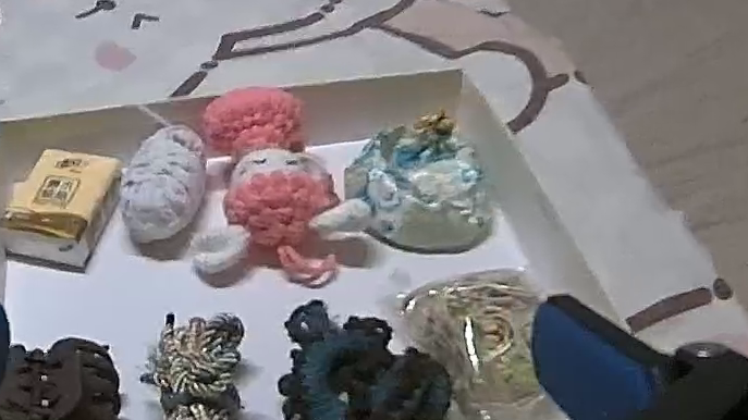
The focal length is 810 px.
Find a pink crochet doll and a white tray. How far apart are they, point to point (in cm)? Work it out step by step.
Pink crochet doll: at (281, 199), depth ≈ 44.8 cm
White tray: at (118, 301), depth ≈ 44.6 cm
Difference across the image ≈ 11.0 cm
Depth difference = 44.8 − 44.6 = 0.2 cm
Total distance = √(difference across the image² + depth difference²) = √(11.0² + 0.2²) = 11.0 cm
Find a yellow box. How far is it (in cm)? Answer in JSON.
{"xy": [57, 213], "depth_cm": 46.5}
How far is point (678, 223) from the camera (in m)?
0.455
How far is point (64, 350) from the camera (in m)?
0.366
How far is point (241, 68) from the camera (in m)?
0.631
